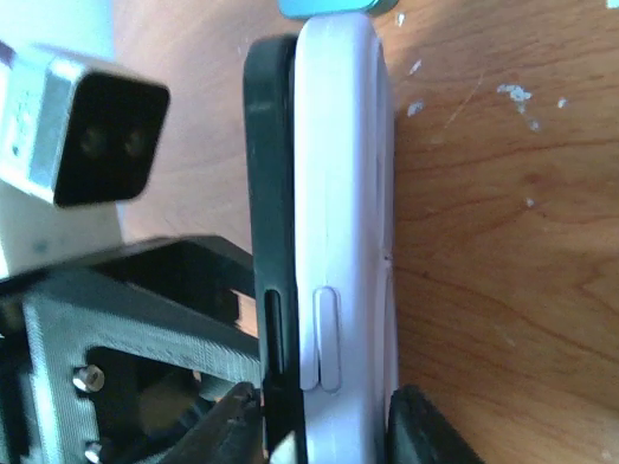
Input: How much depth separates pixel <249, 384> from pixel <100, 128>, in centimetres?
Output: 5.1 cm.
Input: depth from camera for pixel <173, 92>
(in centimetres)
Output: 34.7 cm.
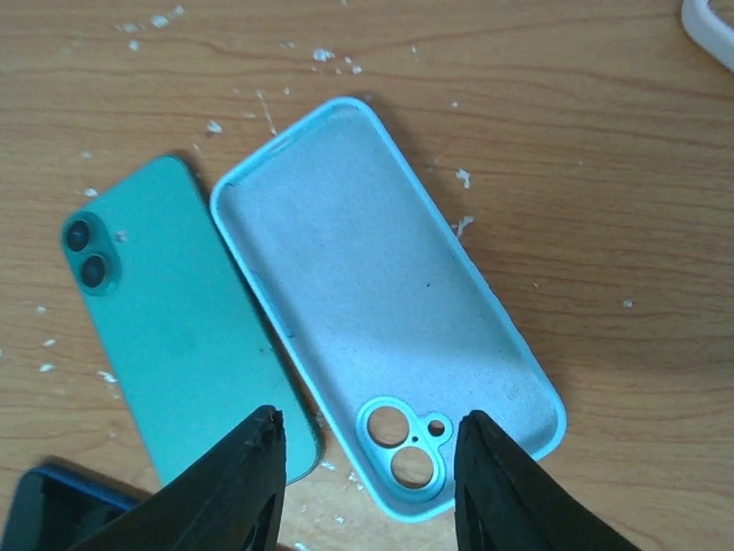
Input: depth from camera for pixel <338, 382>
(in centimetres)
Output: 17.7 cm.
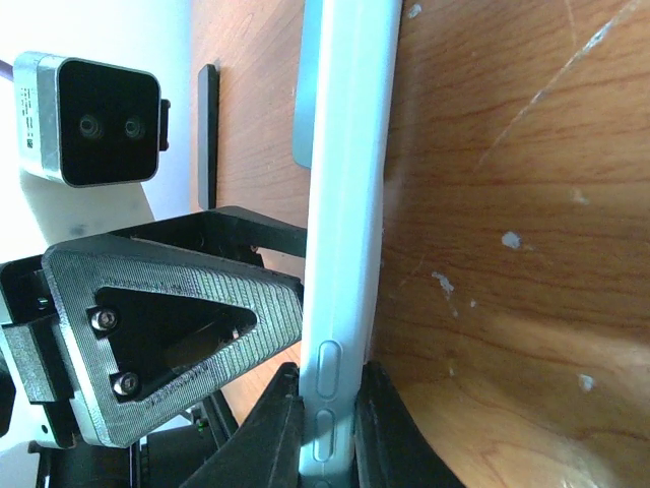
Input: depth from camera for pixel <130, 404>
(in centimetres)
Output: 11.8 cm.
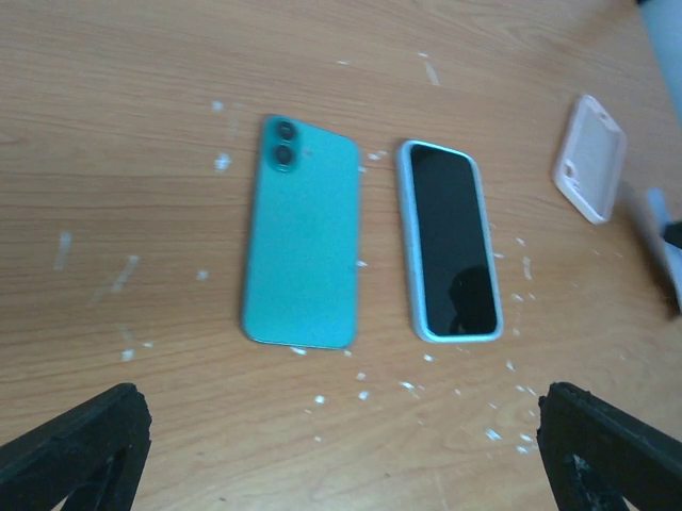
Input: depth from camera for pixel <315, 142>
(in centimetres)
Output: 28.0 cm.
